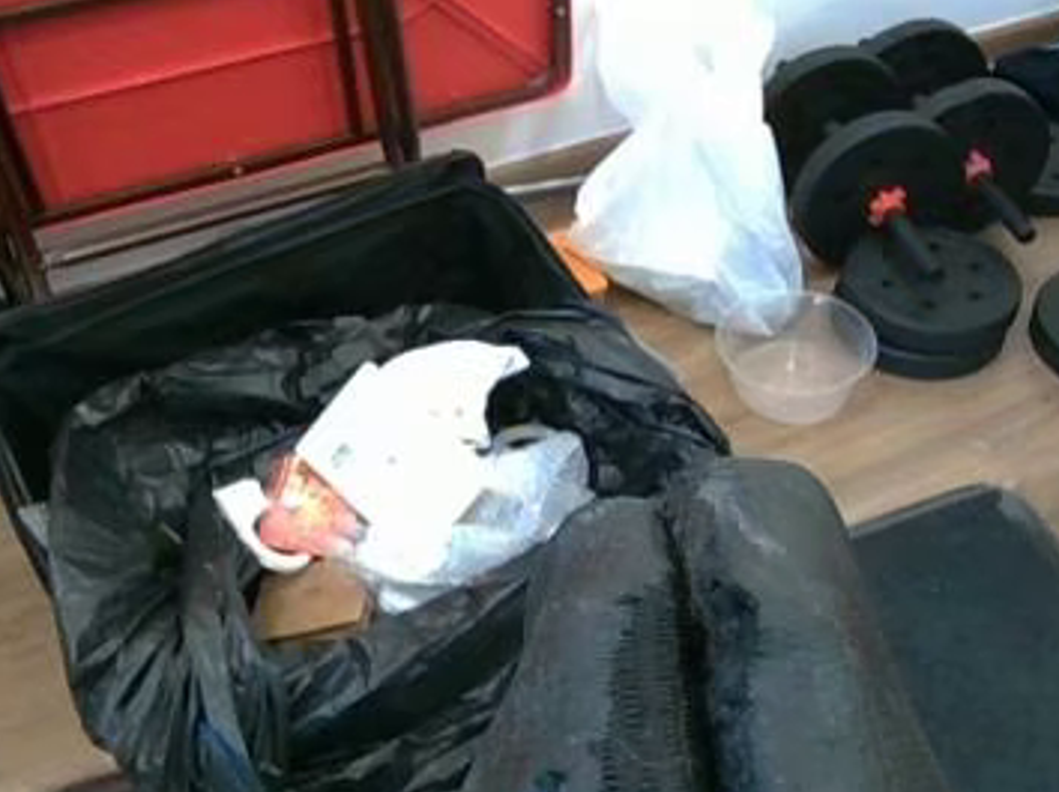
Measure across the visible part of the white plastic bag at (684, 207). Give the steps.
Real span ≈ 34.5 cm
Edges: (676, 22), (689, 314)
Apparent span = √((689 − 676)² + (314 − 22)²) = 292 px
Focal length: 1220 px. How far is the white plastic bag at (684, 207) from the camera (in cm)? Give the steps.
Depth = focal length × real span ÷ apparent span = 1220 × 34.5 ÷ 292 = 144.1 cm
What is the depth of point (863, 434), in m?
1.302
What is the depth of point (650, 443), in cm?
100.7
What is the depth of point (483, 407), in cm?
99.8
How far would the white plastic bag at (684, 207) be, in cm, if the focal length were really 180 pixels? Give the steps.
Depth = focal length × real span ÷ apparent span = 180 × 34.5 ÷ 292 = 21.3 cm
